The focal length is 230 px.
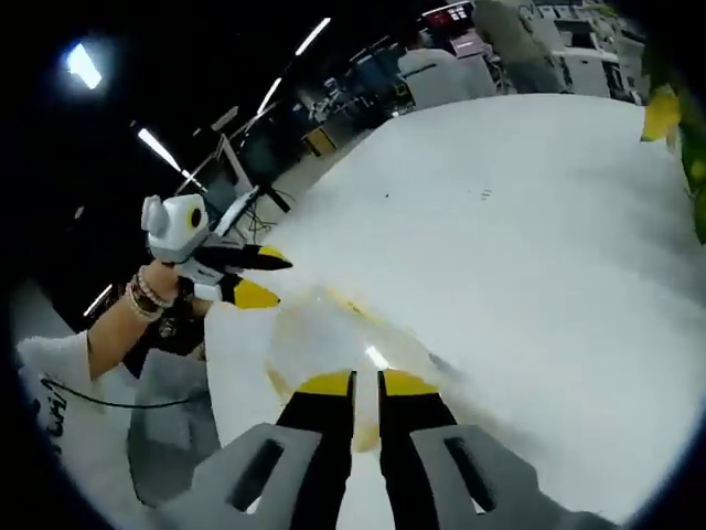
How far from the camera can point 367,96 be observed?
13.613 ft

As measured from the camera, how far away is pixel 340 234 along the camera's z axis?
476 millimetres

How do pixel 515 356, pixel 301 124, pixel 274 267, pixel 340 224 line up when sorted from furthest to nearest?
pixel 301 124
pixel 340 224
pixel 274 267
pixel 515 356

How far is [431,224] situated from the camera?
336mm

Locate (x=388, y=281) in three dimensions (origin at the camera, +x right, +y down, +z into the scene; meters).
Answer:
(0.038, 0.017, 0.315)

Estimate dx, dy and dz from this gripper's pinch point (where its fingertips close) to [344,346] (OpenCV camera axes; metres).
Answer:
(-0.032, 0.044, 0.158)

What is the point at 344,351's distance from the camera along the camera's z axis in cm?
28.0

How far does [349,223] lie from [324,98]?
18.563ft

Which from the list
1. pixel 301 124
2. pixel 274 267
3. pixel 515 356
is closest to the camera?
pixel 515 356

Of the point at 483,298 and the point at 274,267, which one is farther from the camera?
the point at 274,267

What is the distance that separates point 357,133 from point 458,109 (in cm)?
498.1

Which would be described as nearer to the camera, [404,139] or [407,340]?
[407,340]

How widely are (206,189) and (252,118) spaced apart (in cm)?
196.9

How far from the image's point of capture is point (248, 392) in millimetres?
324

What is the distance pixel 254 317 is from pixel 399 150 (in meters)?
0.59

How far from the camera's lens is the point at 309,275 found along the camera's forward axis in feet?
1.45

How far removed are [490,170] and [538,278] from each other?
23.6 cm

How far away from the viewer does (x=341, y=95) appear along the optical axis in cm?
429.2

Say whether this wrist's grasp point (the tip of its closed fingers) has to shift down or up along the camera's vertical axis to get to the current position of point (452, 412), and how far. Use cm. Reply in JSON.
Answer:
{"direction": "down", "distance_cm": 7.2}

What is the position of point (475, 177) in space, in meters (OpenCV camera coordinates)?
(0.198, -0.157, 0.346)

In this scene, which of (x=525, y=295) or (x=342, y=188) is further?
(x=342, y=188)

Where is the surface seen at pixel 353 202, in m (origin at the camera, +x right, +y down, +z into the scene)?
(-0.018, -0.157, 0.543)

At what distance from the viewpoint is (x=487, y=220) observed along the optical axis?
0.911 ft

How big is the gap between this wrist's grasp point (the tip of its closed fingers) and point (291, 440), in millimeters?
81

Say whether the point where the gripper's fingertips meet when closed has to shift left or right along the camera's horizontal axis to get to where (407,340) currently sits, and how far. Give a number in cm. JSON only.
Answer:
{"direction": "right", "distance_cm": 3.9}

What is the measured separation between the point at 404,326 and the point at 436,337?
43mm

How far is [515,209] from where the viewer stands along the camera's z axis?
0.26 m
